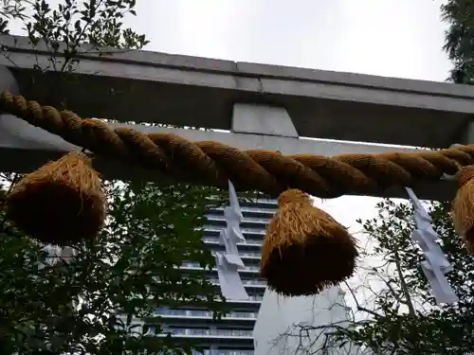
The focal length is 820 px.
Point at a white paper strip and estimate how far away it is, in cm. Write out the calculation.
Pixel: (231, 251)
Edge pixels: (231, 183), (231, 298)
Size in pixels = 298 − 183 = 115 px
Real size ≈ 40.2 cm
Distance = focal length × real size ÷ size in pixels = 820 × 40.2 ÷ 115 = 286.6 cm
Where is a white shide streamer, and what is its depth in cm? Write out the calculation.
Pixel: (431, 253)
Edge pixels: (410, 188), (447, 303)
Size in pixels = √((447 − 410)² + (303 − 188)²) = 121 px
Real size ≈ 43.9 cm
Distance = focal length × real size ÷ size in pixels = 820 × 43.9 ÷ 121 = 297.5 cm
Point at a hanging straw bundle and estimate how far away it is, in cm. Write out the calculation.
Pixel: (305, 248)
Edge pixels: (286, 191), (319, 292)
Size in pixels = √((319 − 286)² + (292 − 191)²) = 106 px
Real size ≈ 36.1 cm
Distance = focal length × real size ÷ size in pixels = 820 × 36.1 ÷ 106 = 279.3 cm
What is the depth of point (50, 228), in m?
2.853
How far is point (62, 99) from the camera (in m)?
3.552
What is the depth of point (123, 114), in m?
3.613
